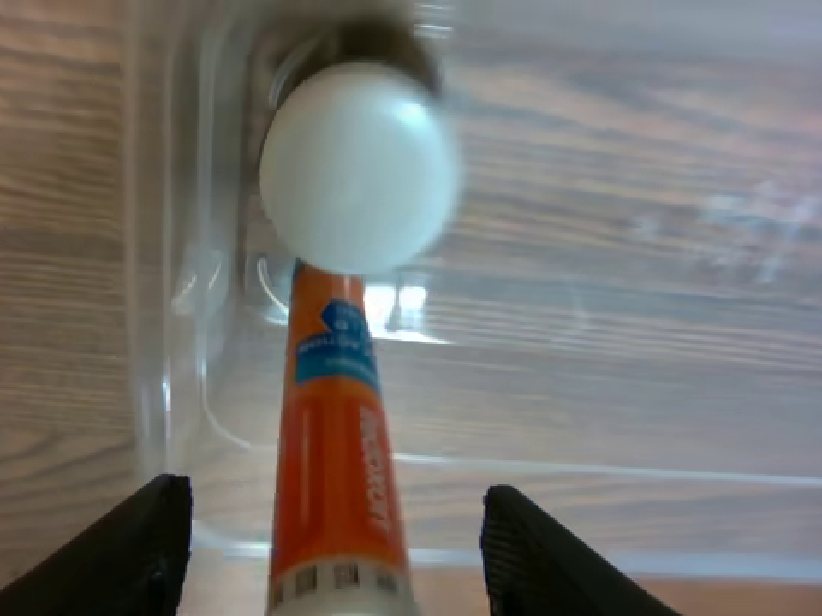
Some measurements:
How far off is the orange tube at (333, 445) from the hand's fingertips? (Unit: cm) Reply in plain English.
The distance from the fingertips to the orange tube at (333, 445) is 2.6 cm.
